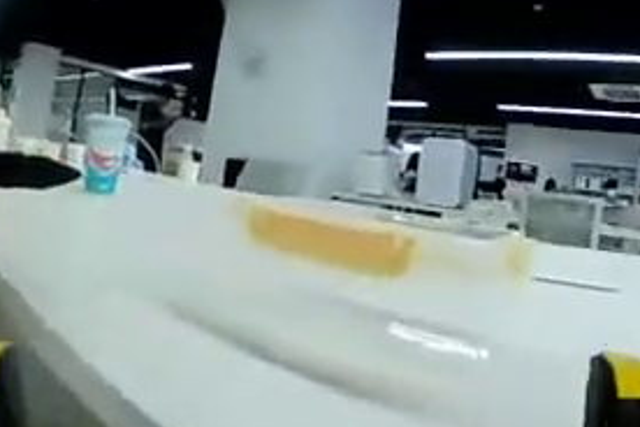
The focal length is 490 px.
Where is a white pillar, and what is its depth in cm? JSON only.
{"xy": [302, 87], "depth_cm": 341.0}
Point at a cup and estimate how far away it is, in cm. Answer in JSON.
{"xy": [105, 133], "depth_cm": 93.7}
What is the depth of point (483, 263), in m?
0.236
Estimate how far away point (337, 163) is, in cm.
342.1
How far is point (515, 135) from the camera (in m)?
5.608
